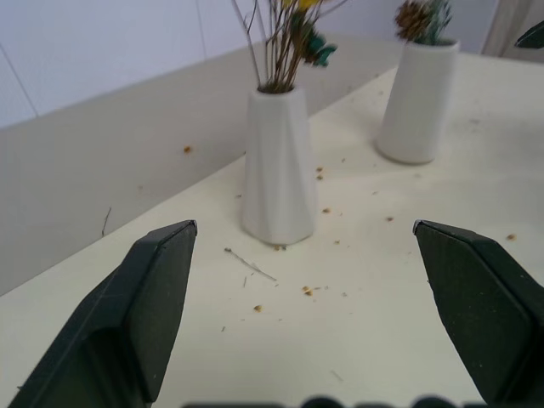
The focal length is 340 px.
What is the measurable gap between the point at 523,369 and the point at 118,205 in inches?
15.45

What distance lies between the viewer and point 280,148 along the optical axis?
26.5cm

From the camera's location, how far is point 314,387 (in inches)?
8.91

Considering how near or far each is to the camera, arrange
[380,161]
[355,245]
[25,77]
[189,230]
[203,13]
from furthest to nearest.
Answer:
[203,13] → [25,77] → [380,161] → [355,245] → [189,230]

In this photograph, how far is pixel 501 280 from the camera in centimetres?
6.8

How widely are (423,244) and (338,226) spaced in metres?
0.250

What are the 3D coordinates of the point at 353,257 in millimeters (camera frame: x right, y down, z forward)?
(73, 48, 311)

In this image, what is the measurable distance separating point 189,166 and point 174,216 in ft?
0.312

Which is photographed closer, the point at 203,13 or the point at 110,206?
the point at 110,206

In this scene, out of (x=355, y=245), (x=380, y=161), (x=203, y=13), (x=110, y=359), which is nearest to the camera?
(x=110, y=359)

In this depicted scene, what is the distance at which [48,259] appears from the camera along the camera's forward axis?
325 millimetres

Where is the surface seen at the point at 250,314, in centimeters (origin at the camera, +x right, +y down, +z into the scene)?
(-1.9, 8.8, 27.1)

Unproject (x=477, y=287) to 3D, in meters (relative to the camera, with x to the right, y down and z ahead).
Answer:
(0.045, 0.018, 0.074)

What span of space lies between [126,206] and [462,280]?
37.0cm

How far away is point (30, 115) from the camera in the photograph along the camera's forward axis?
584mm

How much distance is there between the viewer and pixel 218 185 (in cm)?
40.2

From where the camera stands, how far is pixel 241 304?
0.278 meters

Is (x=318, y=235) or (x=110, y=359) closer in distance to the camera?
(x=110, y=359)

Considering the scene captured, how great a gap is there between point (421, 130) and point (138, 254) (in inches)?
15.39

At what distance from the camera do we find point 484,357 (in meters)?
0.071

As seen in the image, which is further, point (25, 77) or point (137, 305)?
point (25, 77)

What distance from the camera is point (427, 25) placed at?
0.343 metres

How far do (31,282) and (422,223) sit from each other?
34.2 cm
